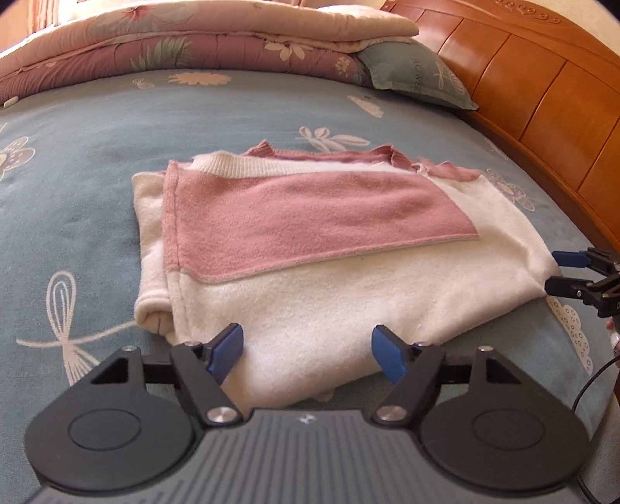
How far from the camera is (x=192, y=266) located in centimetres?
17.5

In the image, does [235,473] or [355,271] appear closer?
[235,473]

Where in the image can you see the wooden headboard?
(543, 97)

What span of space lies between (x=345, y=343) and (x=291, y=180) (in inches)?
6.53

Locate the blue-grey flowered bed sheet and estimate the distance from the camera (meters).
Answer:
[97,154], 0.267 meters

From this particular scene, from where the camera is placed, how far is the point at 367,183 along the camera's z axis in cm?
29.0

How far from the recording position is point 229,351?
0.126 m

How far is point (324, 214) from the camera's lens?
23.9cm

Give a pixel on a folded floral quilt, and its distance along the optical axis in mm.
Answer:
[193, 42], 569 mm

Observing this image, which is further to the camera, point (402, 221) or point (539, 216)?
point (539, 216)

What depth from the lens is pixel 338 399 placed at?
15.1 cm

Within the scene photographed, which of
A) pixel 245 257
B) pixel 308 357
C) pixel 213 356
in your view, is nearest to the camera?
pixel 213 356

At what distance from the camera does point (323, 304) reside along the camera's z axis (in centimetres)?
17.6

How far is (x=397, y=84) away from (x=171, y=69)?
2.139ft

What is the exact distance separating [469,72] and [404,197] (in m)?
0.997

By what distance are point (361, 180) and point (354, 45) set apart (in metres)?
0.790

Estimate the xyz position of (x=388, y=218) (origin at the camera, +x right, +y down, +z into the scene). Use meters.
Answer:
(0.074, -0.040, 0.254)

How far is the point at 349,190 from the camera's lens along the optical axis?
0.902 feet

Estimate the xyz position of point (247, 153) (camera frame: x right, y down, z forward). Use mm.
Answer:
(-69, -126, 314)

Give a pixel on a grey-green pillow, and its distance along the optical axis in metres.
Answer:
(414, 73), 0.716 metres

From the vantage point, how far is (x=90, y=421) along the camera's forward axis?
0.151 ft
